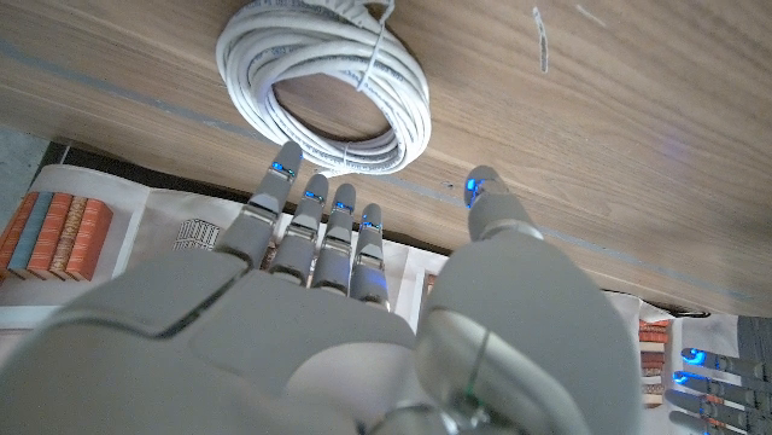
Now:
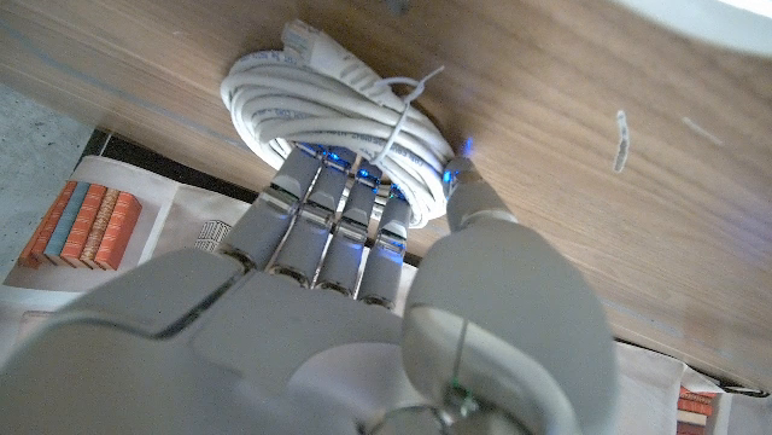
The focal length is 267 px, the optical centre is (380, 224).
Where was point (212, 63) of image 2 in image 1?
[202, 24]
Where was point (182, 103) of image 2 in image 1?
[160, 80]
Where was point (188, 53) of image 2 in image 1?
[173, 14]
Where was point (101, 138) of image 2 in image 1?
[59, 150]
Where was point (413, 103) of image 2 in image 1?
[386, 25]
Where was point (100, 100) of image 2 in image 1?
[64, 97]
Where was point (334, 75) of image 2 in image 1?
[320, 3]
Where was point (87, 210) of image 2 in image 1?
[53, 220]
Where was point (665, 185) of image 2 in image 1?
[579, 78]
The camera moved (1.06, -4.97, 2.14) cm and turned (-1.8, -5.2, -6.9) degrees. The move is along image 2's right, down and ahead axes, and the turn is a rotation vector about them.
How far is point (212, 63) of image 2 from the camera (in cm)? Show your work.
In image 1: (202, 24)
Lens distortion: small, but non-square pixels can throw off triangulation
Depth by eye ≈ 15.0 cm
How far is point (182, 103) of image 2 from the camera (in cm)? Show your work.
In image 1: (160, 80)
Lens distortion: small, but non-square pixels can throw off triangulation
Depth by eye ≈ 21.9 cm
